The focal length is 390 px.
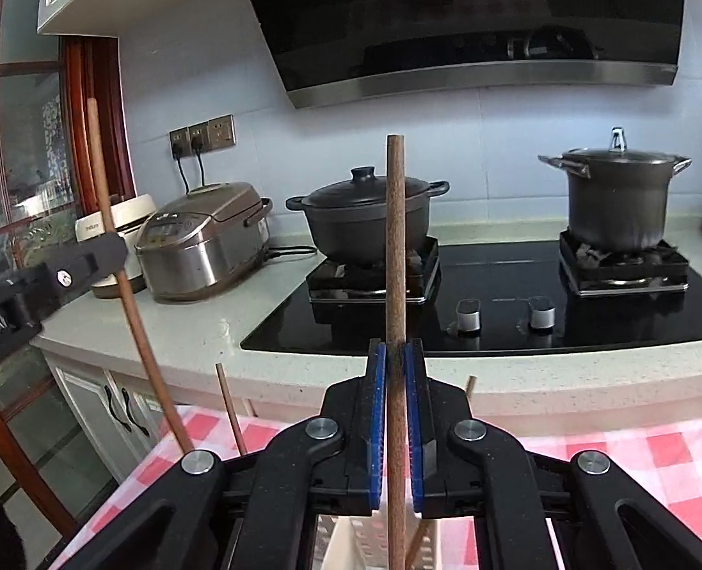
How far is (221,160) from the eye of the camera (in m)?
1.095

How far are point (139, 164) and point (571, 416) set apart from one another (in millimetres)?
1414

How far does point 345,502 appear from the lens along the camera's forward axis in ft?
0.221

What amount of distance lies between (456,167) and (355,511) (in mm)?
929

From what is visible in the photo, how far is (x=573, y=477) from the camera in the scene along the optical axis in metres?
0.060

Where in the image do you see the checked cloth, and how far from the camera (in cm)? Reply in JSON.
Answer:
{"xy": [680, 472], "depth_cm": 30.2}

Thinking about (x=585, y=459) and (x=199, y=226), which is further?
(x=199, y=226)

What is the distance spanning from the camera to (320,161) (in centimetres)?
100.2

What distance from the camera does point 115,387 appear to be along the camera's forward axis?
73.0cm

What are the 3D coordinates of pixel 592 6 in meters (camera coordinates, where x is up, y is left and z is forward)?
(0.535, -0.453, 0.509)

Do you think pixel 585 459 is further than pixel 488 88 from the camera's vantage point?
No

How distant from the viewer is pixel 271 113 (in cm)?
99.0

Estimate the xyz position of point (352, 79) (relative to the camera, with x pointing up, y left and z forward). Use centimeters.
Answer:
(45.0, 0.6, 78.4)

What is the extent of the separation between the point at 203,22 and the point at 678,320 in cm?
135.0

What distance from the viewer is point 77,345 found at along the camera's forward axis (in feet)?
2.320

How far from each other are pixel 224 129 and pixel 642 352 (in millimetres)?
1121

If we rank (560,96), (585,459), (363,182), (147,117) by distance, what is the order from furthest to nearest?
1. (147,117)
2. (560,96)
3. (363,182)
4. (585,459)

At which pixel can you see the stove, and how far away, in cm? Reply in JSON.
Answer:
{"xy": [494, 300], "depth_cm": 60.7}

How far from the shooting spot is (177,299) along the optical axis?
0.844 metres
